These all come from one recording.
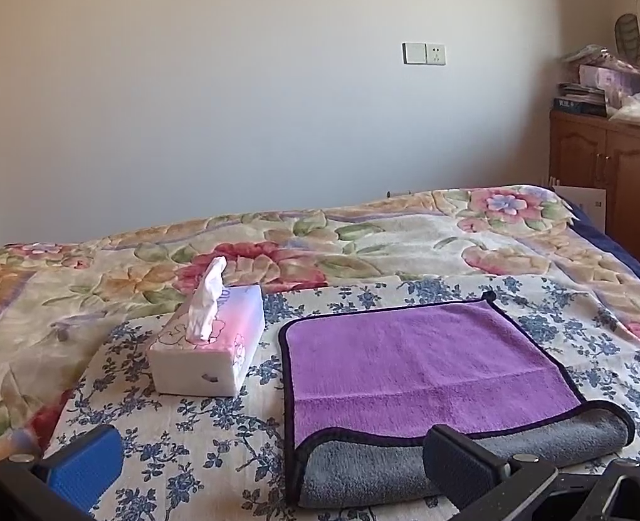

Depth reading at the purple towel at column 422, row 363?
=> 47.1 centimetres
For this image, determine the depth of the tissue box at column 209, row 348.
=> 42.6 centimetres
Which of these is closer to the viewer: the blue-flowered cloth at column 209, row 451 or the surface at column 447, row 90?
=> the blue-flowered cloth at column 209, row 451
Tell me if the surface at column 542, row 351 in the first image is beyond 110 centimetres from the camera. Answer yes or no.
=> no
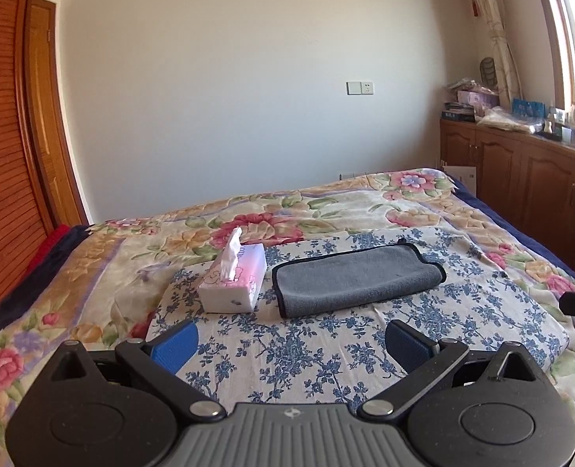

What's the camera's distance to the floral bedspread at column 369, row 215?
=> 83.6 centimetres
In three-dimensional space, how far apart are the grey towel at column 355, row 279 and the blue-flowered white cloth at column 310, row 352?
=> 18.4 centimetres
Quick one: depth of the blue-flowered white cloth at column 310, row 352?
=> 37.2 centimetres
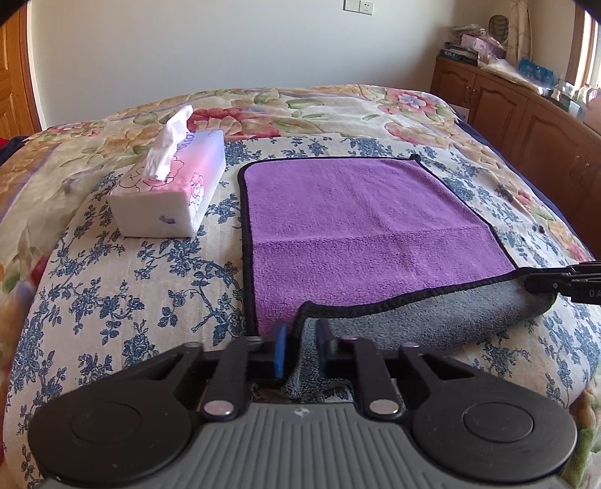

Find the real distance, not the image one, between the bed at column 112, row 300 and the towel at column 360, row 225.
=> 24.2 centimetres
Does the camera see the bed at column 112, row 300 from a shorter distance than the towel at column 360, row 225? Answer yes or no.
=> yes
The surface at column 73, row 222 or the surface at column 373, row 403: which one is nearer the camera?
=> the surface at column 373, row 403
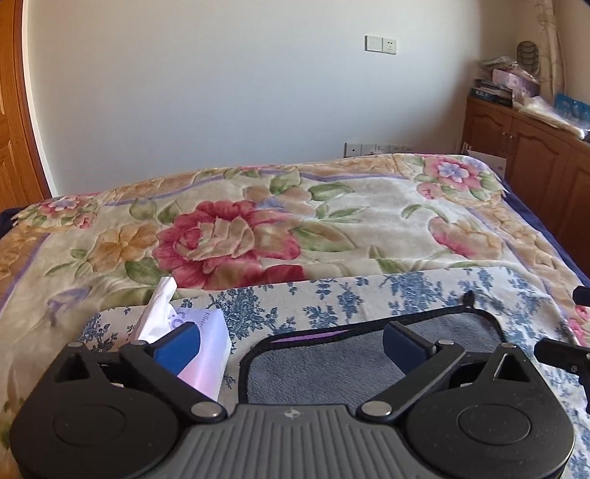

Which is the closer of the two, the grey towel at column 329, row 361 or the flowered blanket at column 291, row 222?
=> the grey towel
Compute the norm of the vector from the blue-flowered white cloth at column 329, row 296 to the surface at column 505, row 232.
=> 45.8 centimetres
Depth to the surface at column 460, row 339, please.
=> 26.9 centimetres
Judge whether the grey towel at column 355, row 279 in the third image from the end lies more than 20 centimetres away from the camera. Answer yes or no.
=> yes
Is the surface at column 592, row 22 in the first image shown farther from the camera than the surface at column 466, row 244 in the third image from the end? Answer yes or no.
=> yes
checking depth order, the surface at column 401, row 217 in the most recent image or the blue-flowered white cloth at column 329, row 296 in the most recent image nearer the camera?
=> the blue-flowered white cloth at column 329, row 296 in the most recent image
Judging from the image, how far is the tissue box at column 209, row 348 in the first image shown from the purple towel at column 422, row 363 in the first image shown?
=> 21.8 centimetres
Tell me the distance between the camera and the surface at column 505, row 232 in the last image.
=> 51.1 centimetres
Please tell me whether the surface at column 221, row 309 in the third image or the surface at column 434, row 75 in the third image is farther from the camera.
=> the surface at column 434, row 75 in the third image
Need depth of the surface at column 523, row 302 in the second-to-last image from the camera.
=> 19.6 centimetres
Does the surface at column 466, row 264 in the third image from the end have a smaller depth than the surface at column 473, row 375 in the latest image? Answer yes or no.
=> no
